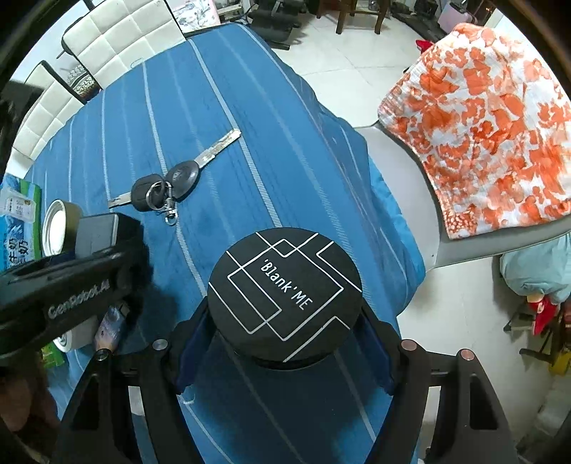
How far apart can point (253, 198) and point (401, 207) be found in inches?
16.70

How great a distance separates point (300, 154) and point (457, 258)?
1.473ft

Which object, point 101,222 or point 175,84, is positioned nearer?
point 101,222

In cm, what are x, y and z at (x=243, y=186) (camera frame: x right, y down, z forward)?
(-2.8, -4.0, 15.4)

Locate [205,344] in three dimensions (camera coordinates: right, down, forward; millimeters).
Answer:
(-37, 48, 91)

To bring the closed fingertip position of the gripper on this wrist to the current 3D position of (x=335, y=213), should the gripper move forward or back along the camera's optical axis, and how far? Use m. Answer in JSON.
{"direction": "forward", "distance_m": 0.021}

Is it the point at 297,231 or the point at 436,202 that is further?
the point at 436,202

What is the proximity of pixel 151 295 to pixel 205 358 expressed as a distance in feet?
0.211

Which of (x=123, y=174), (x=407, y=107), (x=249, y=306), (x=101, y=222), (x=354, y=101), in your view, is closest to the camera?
(x=249, y=306)

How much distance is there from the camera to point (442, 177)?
0.393 metres

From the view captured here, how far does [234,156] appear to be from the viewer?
15.6 centimetres

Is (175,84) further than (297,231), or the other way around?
(175,84)

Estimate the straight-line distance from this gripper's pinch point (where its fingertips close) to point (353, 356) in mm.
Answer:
70

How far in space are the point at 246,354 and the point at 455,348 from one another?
129.1 centimetres

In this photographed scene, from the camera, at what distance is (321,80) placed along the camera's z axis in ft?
3.202

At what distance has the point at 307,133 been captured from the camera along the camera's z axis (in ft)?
0.514

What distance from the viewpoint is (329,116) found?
0.412 m

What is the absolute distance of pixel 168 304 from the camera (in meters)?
0.147

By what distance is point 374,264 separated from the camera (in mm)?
148

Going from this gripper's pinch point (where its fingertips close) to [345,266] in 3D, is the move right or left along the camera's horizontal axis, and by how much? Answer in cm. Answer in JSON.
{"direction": "right", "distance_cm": 3.0}

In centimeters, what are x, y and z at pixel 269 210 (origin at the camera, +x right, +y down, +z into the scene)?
(-0.9, -2.2, 15.1)

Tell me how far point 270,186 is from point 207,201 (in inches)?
1.89

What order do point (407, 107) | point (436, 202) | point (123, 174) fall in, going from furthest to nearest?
point (436, 202) > point (407, 107) > point (123, 174)

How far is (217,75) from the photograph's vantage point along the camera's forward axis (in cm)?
16.6

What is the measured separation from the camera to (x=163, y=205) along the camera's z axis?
0.152 metres

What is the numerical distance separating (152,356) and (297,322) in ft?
0.201

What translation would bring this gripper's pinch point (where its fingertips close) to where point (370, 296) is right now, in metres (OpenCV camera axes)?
(0.061, 0.002, 0.016)
